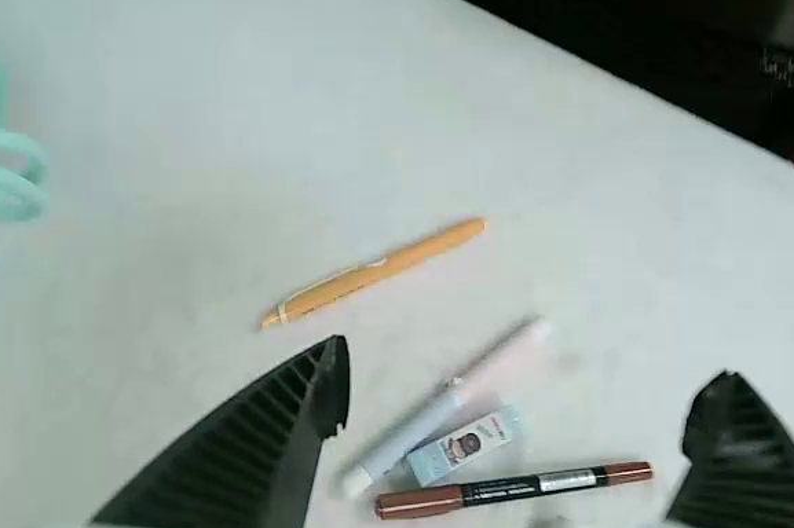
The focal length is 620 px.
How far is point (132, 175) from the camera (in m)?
0.355
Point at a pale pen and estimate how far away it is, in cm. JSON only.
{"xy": [449, 402], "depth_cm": 31.5}
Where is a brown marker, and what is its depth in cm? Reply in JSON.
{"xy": [516, 486], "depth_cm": 29.5}
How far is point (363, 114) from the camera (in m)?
0.384
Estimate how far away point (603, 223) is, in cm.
36.8
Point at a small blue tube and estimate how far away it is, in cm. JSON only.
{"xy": [463, 447], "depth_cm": 30.6}
